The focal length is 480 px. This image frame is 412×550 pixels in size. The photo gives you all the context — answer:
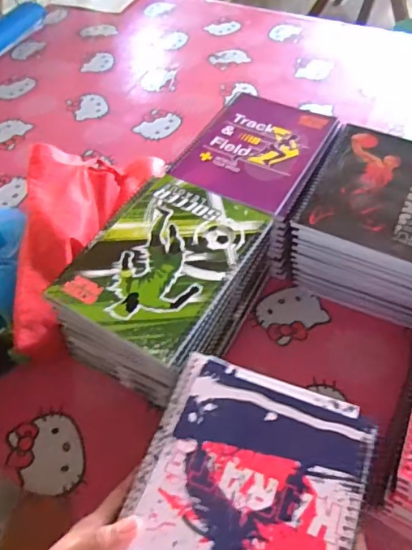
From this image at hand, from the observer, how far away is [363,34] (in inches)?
38.12

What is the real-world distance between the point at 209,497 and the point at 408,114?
27.62 inches

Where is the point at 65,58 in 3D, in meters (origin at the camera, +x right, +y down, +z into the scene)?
(-0.291, -0.448, 0.974)

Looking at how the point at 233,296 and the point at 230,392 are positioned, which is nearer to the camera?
the point at 230,392

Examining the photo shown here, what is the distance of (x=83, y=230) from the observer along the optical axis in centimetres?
61.2

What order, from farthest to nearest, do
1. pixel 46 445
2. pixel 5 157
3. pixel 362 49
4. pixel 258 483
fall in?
pixel 362 49 → pixel 5 157 → pixel 46 445 → pixel 258 483

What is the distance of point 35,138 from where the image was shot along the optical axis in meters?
0.823

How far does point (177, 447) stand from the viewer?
15.45 inches

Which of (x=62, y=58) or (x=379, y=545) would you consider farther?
(x=62, y=58)

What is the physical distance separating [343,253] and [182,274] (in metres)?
0.180

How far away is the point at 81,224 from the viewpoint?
617 millimetres

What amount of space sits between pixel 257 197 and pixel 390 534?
355 mm

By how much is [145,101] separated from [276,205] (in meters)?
0.448

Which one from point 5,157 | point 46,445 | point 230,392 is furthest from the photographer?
point 5,157

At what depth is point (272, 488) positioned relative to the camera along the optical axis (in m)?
0.369

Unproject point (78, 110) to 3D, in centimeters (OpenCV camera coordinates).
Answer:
(-23.1, -29.8, 86.1)

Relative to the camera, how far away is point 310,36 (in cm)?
97.4

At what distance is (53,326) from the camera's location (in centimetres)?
53.4

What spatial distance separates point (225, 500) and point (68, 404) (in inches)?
9.72

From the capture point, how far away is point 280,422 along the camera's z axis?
0.396 meters

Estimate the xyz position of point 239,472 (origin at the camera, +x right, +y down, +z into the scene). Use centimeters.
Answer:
(2.6, 14.6, 37.7)

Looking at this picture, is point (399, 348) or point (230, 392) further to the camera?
point (399, 348)

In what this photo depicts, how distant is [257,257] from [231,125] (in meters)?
0.195
